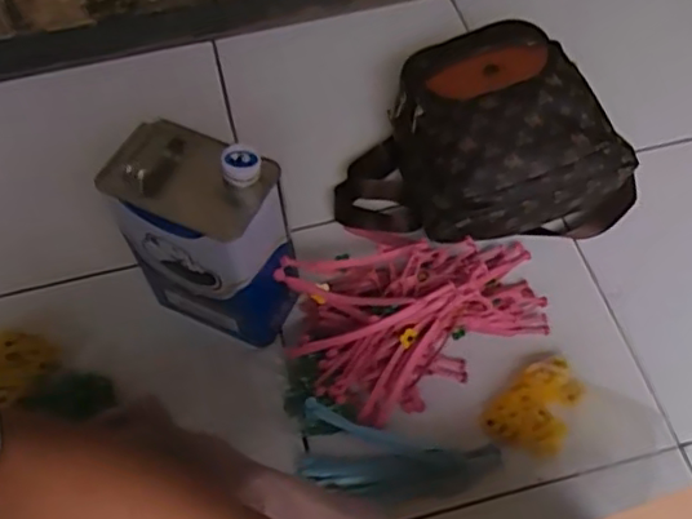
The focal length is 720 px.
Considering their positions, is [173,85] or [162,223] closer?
[162,223]

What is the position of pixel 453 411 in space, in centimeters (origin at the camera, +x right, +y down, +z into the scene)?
(12.1, 17.1, 81.0)

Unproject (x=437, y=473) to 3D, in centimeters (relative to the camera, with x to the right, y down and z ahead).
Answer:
(9.7, 22.9, 77.1)

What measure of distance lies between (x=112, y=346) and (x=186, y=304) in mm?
181

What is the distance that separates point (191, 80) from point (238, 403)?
0.57 metres

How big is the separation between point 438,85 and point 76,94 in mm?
587

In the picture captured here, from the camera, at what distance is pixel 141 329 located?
3.132 ft

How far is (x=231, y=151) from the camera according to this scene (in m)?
0.68

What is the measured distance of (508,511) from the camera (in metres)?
0.75

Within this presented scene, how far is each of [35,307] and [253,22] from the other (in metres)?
0.53

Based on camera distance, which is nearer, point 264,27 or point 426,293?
point 426,293

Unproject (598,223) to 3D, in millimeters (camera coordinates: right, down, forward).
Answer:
(319, -45, 911)

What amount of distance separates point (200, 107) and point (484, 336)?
0.61 m

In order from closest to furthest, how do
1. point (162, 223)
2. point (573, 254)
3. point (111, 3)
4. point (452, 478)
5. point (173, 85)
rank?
point (162, 223)
point (452, 478)
point (573, 254)
point (111, 3)
point (173, 85)

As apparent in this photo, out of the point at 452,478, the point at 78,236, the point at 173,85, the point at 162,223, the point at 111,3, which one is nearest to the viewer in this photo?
the point at 162,223

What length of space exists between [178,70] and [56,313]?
1.402 ft

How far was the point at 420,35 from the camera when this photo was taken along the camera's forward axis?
1.16m

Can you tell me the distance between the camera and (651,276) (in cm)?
89.6

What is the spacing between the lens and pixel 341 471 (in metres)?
0.77

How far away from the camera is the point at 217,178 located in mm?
726

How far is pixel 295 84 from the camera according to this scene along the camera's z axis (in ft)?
3.84

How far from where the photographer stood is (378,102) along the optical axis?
1198mm

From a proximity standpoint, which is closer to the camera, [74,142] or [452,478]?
[452,478]
